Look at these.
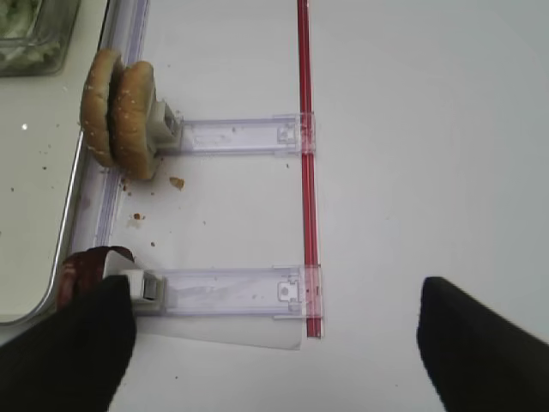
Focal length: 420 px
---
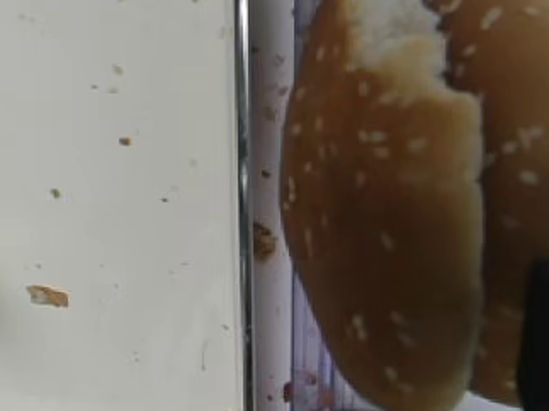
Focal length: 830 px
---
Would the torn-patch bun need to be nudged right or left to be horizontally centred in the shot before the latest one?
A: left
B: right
B
